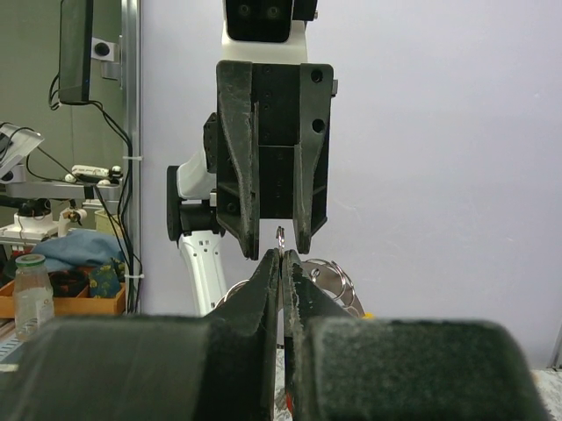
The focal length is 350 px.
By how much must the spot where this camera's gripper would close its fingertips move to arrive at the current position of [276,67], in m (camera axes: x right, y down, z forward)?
(-0.004, -0.110, 0.062)

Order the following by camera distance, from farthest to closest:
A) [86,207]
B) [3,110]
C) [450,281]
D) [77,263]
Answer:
[3,110] → [86,207] → [77,263] → [450,281]

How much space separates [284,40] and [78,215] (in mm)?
1217

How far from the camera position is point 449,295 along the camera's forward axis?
0.787 meters

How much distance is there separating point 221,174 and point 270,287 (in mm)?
134

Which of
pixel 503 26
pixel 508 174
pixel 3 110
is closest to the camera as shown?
pixel 503 26

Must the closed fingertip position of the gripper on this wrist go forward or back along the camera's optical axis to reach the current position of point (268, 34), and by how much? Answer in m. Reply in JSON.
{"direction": "forward", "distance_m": 0.072}

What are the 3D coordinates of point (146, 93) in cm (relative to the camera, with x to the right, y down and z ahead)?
(-27.8, -24.4, 68.8)

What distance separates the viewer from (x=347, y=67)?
0.674 m

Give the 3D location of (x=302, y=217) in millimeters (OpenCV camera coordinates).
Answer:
(9, 2, 166)

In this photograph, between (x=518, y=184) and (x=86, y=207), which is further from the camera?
(x=86, y=207)

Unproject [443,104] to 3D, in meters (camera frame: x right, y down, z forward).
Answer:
(0.321, -0.222, 0.689)

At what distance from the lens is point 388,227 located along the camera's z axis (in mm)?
750

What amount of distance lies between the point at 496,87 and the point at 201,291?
2.237 feet

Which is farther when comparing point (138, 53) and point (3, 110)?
point (3, 110)

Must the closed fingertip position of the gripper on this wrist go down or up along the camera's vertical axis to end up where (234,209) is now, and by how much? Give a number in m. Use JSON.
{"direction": "up", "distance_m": 0.022}

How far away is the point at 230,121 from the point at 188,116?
0.546m

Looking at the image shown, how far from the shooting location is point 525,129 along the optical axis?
2.293ft

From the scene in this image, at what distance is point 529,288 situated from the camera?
783 millimetres

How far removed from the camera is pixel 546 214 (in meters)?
0.742

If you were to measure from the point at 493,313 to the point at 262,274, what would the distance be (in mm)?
875

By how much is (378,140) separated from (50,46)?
2.625 meters

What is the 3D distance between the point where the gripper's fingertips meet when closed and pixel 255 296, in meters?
0.057

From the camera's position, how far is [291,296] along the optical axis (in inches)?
3.72

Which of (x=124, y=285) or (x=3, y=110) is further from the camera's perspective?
(x=3, y=110)

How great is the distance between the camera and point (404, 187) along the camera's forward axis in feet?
2.393

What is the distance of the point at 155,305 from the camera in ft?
2.612
